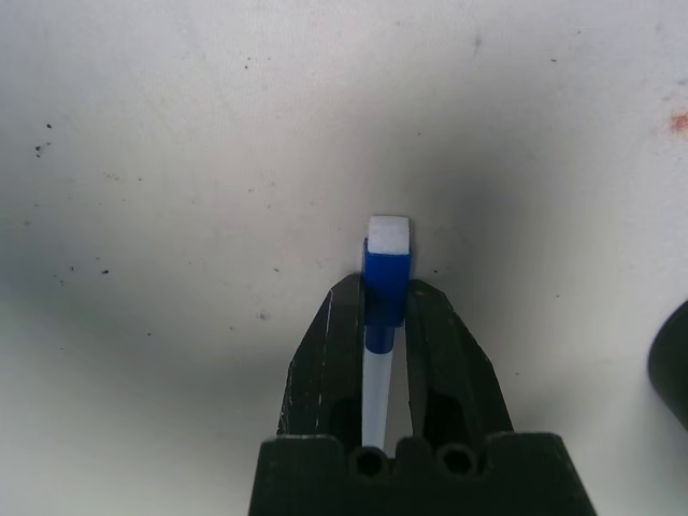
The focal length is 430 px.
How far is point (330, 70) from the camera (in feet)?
0.366

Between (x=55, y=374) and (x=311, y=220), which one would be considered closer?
(x=311, y=220)

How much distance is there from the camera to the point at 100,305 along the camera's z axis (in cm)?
15.0

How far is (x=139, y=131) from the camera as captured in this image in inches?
4.81

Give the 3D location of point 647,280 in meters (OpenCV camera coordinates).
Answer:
(0.097, 0.007, 0.131)

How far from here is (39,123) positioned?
0.404 feet

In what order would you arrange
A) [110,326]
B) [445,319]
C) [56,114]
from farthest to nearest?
[110,326], [56,114], [445,319]

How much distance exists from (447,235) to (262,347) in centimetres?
7.6

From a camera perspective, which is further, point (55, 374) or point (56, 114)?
point (55, 374)

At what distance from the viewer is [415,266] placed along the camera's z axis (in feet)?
0.442

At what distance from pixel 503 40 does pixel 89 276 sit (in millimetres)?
146

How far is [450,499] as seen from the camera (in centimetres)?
5.5

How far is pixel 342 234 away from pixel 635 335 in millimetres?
104

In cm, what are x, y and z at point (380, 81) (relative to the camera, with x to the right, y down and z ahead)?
(1.1, -4.7, 11.2)

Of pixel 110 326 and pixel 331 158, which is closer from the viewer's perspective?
pixel 331 158

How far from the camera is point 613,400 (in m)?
0.153

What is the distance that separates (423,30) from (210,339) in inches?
4.70

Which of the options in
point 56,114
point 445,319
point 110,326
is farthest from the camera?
point 110,326

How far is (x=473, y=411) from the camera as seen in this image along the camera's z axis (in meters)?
0.075

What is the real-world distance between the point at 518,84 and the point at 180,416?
0.551 feet

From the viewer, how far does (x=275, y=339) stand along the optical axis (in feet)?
0.496

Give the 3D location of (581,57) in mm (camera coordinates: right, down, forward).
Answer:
(61, -50, 106)

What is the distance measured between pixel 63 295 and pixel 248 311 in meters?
0.066
